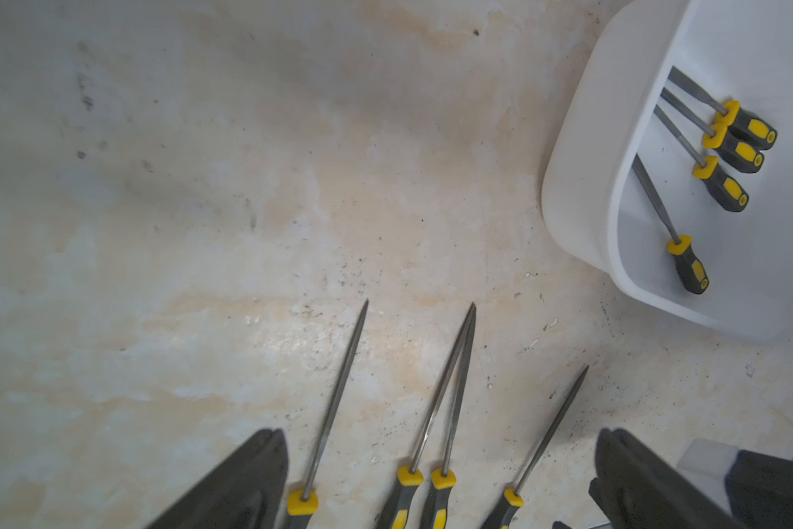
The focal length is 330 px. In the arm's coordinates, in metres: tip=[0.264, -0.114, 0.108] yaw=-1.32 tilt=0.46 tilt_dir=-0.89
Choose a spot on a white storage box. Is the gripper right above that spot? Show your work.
White storage box: pixel (739, 22)
Where the gripper would land: (354, 296)
Error right in the image ≈ 0.216 m
Error up in the image ≈ 0.136 m
Image right, in the arm's axes = (cos(yaw), sin(yaw)) = (cos(-1.32), sin(-1.32)) = (0.248, -0.969)
Image up, in the arm's axes = (-sin(yaw), cos(yaw)) = (0.969, 0.248)
Move = error right · image right + error up · image up = 0.216 · (0.248, -0.969) + 0.136 · (0.969, 0.248) = (0.185, -0.176) m
New position = tip + move = (0.264, -0.114) + (0.185, -0.176) = (0.449, -0.290) m
Length of the move = √(0.185² + (-0.176)²) = 0.255 m
Lined up (within 0.02 m)? 0.255 ≥ 0.02, so no
